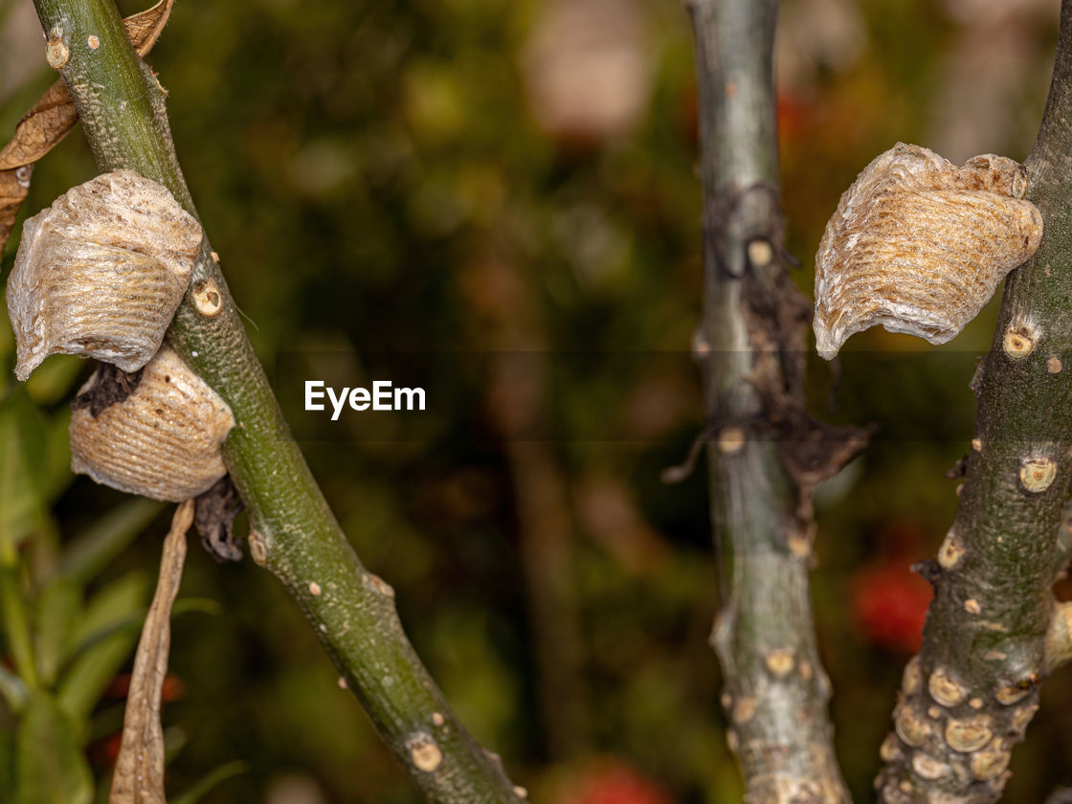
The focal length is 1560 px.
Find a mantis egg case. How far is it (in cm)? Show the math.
Pixel: (920, 244)
Edge pixels: (815, 318), (1026, 178)
Span in the image = √((1026 − 815)² + (318 − 178)²) = 253 px
Real span ≈ 2.8 cm
Distance = focal length × real span ÷ span in the image = 1560 × 2.8 ÷ 253 = 17.3 cm
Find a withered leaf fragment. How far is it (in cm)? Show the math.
Pixel: (149, 680)
Edge pixels: (132, 802), (179, 505)
Span in the image = √((179 − 132)² + (802 − 505)²) = 301 px
Real span ≈ 3.7 cm
Distance = focal length × real span ÷ span in the image = 1560 × 3.7 ÷ 301 = 19.2 cm
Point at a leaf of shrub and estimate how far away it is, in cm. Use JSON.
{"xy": [7, 483], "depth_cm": 24.5}
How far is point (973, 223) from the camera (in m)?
0.169
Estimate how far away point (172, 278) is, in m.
0.175
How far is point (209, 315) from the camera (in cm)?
18.1
